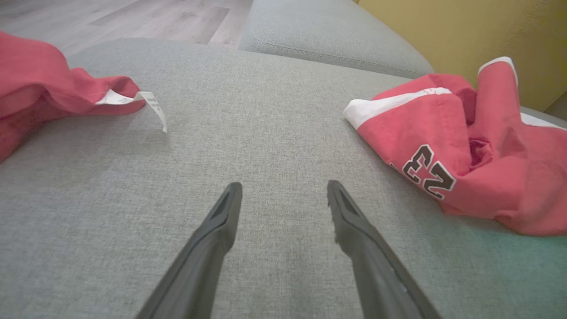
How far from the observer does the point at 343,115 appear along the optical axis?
0.24m

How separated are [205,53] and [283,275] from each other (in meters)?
0.32

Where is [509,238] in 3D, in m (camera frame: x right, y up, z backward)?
(0.183, -0.056, -0.167)

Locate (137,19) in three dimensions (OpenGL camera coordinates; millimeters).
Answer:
(-965, 988, -1376)

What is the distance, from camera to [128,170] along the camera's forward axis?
152mm

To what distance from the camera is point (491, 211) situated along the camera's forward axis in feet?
0.42

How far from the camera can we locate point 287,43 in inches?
20.22

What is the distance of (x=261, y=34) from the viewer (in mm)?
528

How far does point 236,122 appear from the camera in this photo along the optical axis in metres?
0.20

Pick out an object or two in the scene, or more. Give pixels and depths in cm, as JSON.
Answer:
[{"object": "garment", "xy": [464, 155], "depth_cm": 14.5}]

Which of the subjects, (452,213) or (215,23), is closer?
(452,213)

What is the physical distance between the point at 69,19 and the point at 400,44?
6.017 feet

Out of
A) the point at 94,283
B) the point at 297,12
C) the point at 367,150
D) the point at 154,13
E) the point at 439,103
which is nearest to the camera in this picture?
the point at 94,283

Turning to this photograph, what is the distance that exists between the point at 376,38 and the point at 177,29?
1315mm

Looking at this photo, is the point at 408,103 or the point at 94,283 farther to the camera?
the point at 408,103

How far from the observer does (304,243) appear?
14.0 centimetres

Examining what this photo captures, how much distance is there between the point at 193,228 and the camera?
0.13 meters

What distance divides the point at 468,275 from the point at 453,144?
91 millimetres
